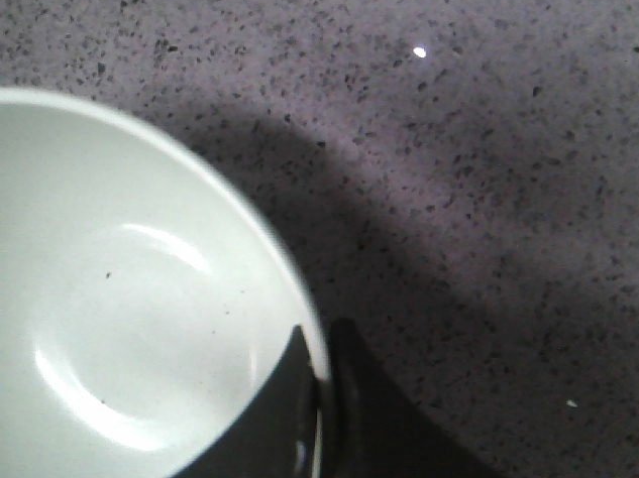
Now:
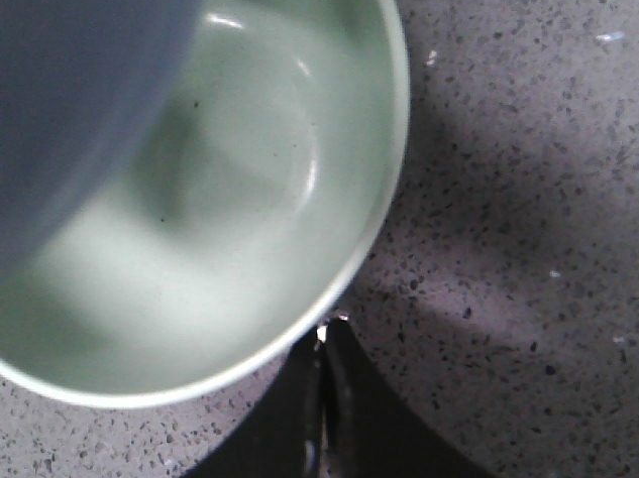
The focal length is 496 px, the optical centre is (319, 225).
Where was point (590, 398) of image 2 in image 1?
out of view
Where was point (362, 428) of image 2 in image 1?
on the gripper
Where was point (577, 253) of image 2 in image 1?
[503, 434]
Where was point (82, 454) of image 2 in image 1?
out of view
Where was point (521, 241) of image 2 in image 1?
[451, 420]
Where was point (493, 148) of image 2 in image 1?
[424, 326]
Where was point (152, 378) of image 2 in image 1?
out of view
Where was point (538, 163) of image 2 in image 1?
[468, 344]
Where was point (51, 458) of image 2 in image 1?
out of view
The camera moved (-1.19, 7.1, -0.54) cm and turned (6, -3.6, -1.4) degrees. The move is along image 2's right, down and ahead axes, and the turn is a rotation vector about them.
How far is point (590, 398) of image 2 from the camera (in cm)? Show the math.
Match in image 1: out of view, so can't triangulate
Depth ~ 14.0 cm
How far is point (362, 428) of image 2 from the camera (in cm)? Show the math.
Match in image 1: it moves with the camera, so can't triangulate
Depth ~ 7.2 cm
